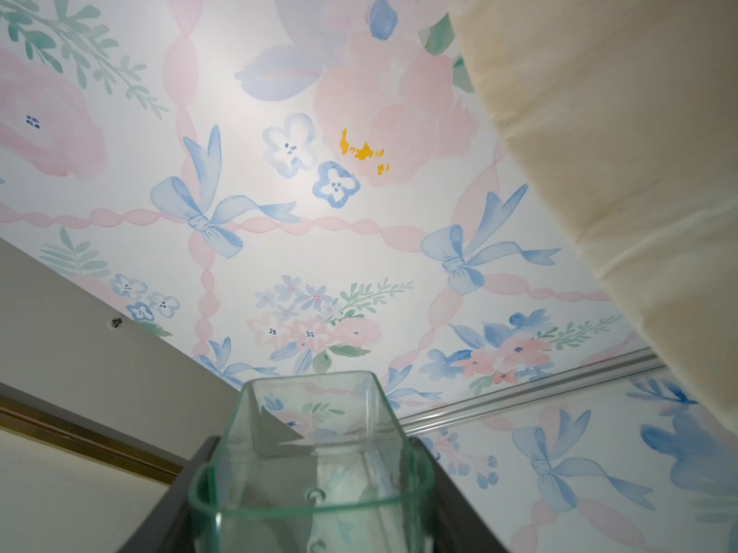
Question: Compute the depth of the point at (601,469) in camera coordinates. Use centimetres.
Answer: 64.2 cm.

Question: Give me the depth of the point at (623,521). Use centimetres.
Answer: 59.0 cm.

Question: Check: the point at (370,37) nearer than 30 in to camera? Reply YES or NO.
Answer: YES.

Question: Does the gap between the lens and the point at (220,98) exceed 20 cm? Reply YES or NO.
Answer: YES.

